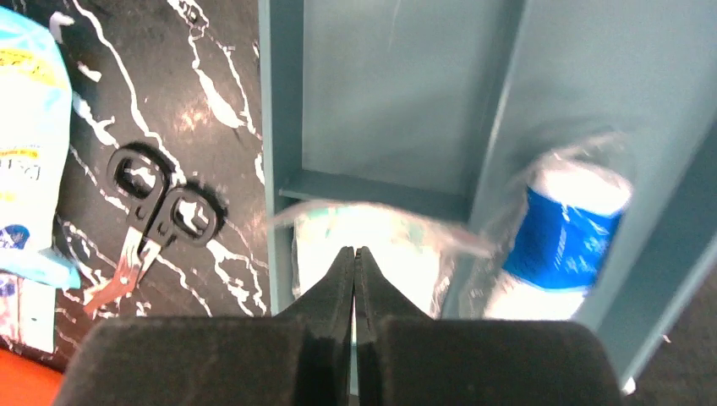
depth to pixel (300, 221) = 15.5 centimetres
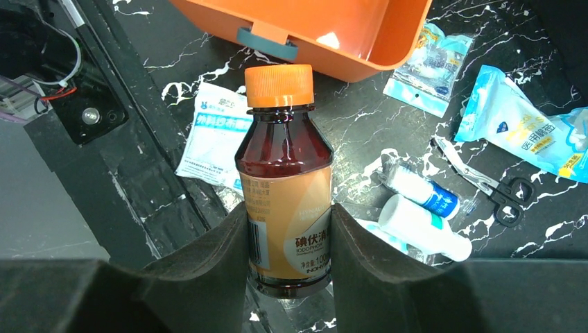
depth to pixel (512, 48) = 37.2 centimetres
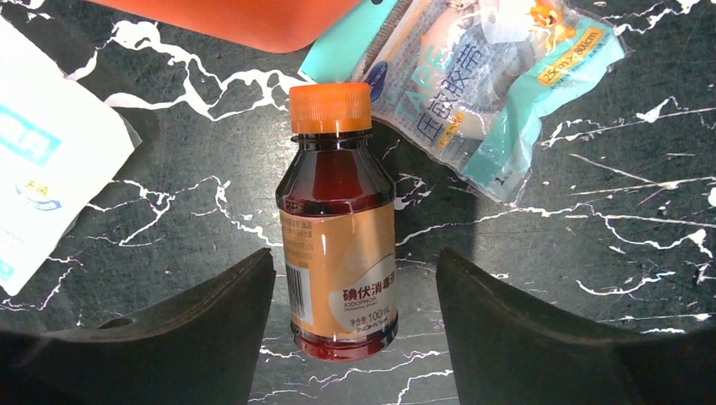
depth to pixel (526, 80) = 12.7 centimetres
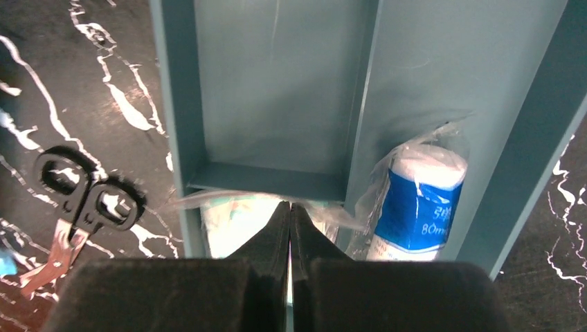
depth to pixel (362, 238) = 15.6 centimetres
